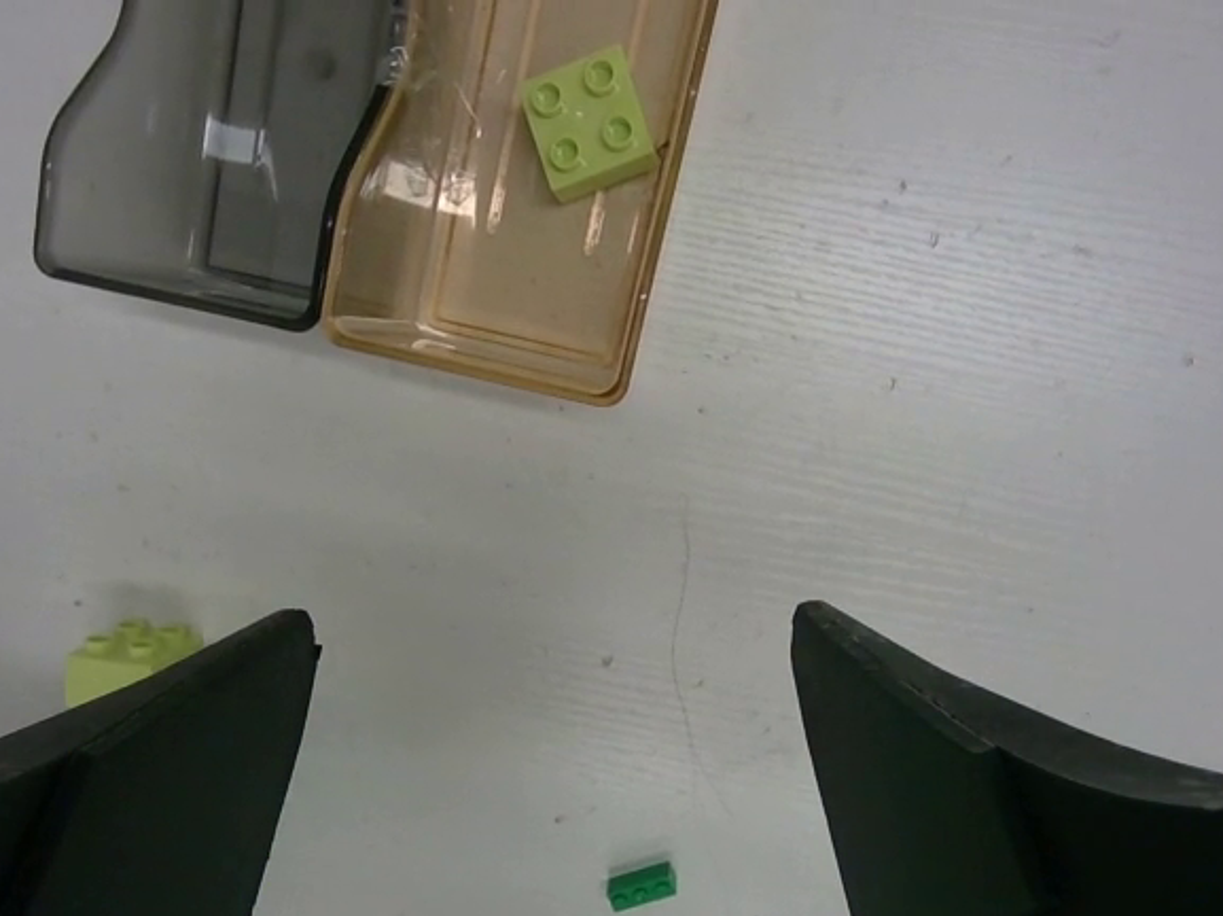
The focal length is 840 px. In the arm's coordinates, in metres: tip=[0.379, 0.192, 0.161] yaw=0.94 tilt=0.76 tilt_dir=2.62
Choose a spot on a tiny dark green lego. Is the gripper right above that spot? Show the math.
Tiny dark green lego: pixel (649, 885)
Where the gripper would land: (609, 525)
Error right in the picture ≈ 0.012 m
Error up in the picture ≈ -0.129 m
Picture right, in the arm's axes = (cos(yaw), sin(yaw)) = (cos(0.94), sin(0.94)) = (0.590, 0.808)
Picture up, in the arm's axes = (-sin(yaw), cos(yaw)) = (-0.808, 0.590)
Move = error right × picture right + error up × picture up = 0.012 × (0.590, 0.808) + (-0.129) × (-0.808, 0.590) = (0.111, -0.066) m
New position = tip + move = (0.379, 0.192) + (0.111, -0.066) = (0.490, 0.126) m
Distance to move = √(0.111² + (-0.066)²) = 0.129 m
Lined up (within 0.02 m)? 0.129 ≥ 0.02, so no
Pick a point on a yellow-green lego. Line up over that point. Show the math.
Yellow-green lego: pixel (583, 111)
Where the gripper would land: (609, 525)
Error right in the picture ≈ -0.005 m
Error up in the picture ≈ 0.122 m
Picture right, in the arm's axes = (cos(yaw), sin(yaw)) = (cos(0.94), sin(0.94)) = (0.590, 0.808)
Picture up, in the arm's axes = (-sin(yaw), cos(yaw)) = (-0.808, 0.590)
Move = error right × picture right + error up × picture up = -0.005 × (0.590, 0.808) + 0.122 × (-0.808, 0.590) = (-0.102, 0.068) m
New position = tip + move = (0.379, 0.192) + (-0.102, 0.068) = (0.277, 0.260) m
Distance to move = √((-0.102)² + 0.068²) = 0.123 m
Already lined up (within 0.02 m)? 0.123 ≥ 0.02, so no
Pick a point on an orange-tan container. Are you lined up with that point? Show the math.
Orange-tan container: pixel (465, 274)
Where the gripper would land: (609, 525)
Error right in the picture ≈ -0.046 m
Error up in the picture ≈ 0.082 m
Picture right, in the arm's axes = (cos(yaw), sin(yaw)) = (cos(0.94), sin(0.94)) = (0.590, 0.808)
Picture up, in the arm's axes = (-sin(yaw), cos(yaw)) = (-0.808, 0.590)
Move = error right × picture right + error up × picture up = -0.046 × (0.590, 0.808) + 0.082 × (-0.808, 0.590) = (-0.093, 0.011) m
New position = tip + move = (0.379, 0.192) + (-0.093, 0.011) = (0.286, 0.203) m
Distance to move = √((-0.093)² + 0.011²) = 0.094 m
Lined up (within 0.02 m)? 0.094 ≥ 0.02, so no
